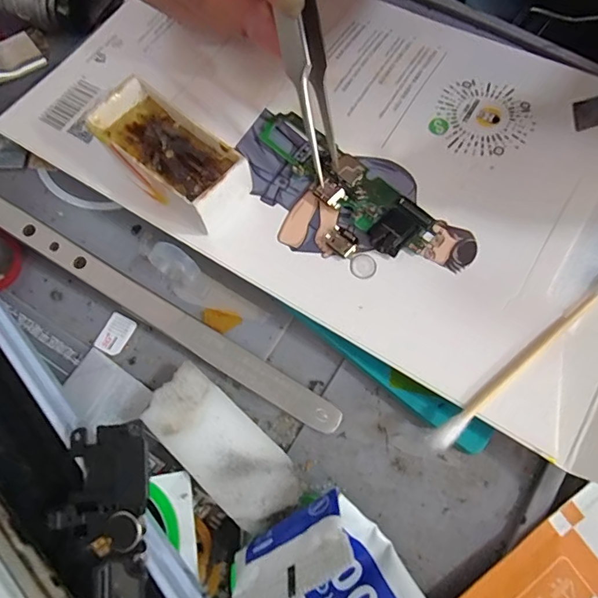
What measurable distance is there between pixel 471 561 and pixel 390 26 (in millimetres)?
174

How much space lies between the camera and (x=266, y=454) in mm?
115

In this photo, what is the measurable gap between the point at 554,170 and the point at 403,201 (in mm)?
46

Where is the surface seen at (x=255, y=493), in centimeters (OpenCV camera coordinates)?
(-1.1, 4.8, 10.9)

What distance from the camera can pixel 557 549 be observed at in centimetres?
11.1

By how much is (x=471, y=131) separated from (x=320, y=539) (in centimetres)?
12.5

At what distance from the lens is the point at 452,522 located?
11.9 cm

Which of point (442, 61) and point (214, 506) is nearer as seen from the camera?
point (214, 506)

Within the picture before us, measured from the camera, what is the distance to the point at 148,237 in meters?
0.149

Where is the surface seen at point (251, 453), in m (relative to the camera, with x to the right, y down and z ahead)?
(-0.012, 0.040, 0.115)

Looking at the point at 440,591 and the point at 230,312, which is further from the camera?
the point at 230,312

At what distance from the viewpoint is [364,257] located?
130 millimetres

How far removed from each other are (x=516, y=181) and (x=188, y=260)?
10.3 centimetres

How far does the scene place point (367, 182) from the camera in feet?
0.453

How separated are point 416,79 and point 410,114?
0.049ft

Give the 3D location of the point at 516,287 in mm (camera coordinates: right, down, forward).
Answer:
(61, -3, 125)

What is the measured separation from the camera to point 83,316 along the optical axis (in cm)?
14.4

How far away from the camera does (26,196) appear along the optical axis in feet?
0.517

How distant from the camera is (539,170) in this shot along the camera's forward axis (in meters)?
0.134

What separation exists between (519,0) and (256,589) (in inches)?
13.58

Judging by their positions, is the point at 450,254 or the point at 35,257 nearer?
the point at 450,254
